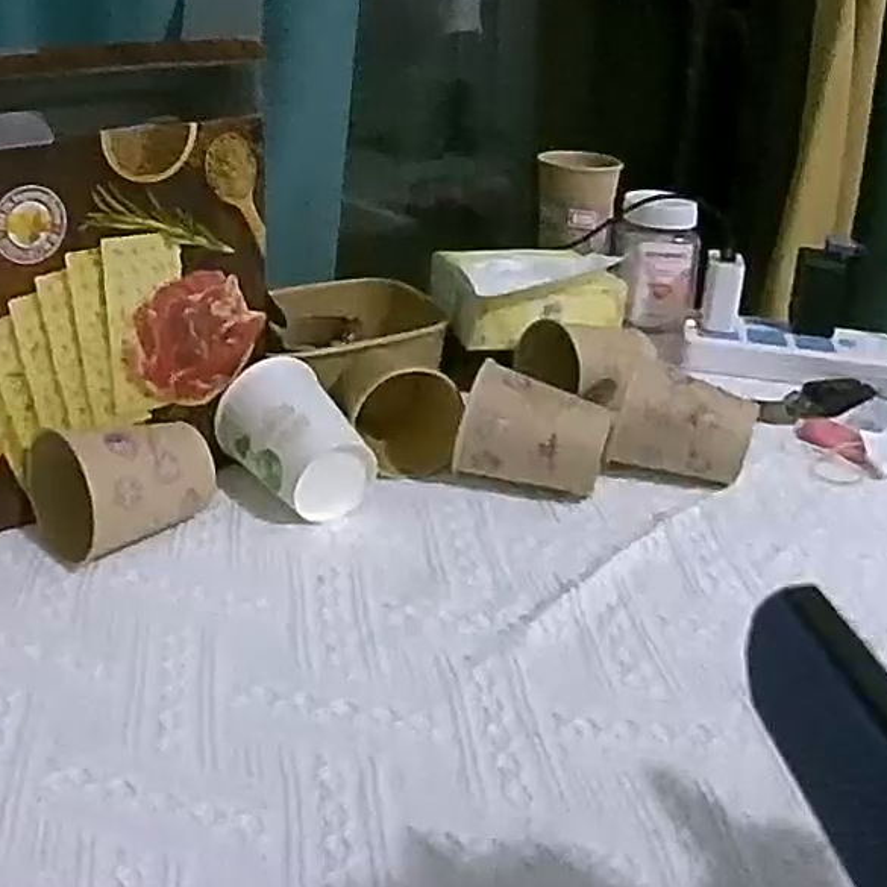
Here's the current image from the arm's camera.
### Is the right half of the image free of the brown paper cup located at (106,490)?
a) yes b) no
a) yes

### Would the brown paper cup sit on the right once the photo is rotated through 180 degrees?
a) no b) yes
b) yes

